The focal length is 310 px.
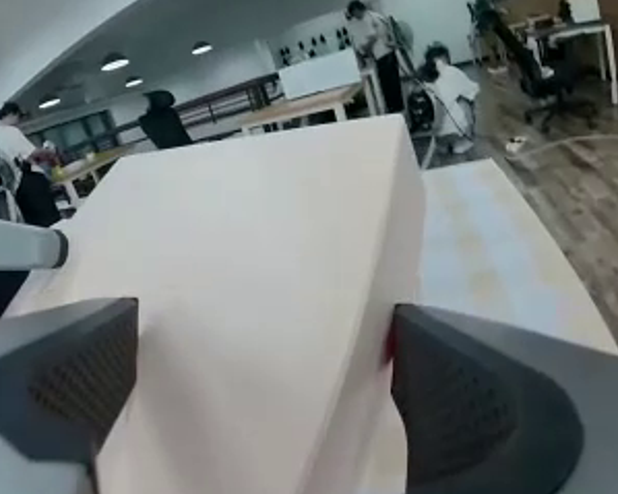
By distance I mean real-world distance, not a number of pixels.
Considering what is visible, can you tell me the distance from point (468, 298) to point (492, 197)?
0.591 ft

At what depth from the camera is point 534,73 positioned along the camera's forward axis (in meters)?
1.961

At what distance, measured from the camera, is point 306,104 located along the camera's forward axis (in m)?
1.881

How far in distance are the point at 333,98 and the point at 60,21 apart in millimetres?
3448

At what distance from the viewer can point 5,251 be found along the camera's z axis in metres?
0.127

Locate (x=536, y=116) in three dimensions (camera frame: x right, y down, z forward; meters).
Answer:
(2.148, -1.045, 2.441)

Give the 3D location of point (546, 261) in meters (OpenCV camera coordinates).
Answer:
(0.223, 0.026, 0.273)

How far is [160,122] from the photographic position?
6.752 ft

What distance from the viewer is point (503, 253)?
30.4cm

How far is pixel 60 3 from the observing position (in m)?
2.121

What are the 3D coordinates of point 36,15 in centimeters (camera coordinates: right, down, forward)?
(-341.5, -265.8, 225.9)

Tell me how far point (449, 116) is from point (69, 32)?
4081 mm

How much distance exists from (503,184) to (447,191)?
78 millimetres

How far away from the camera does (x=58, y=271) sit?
0.515ft

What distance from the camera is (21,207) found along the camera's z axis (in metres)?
2.190

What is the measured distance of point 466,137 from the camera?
2302 millimetres

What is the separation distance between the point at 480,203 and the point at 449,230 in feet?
0.229
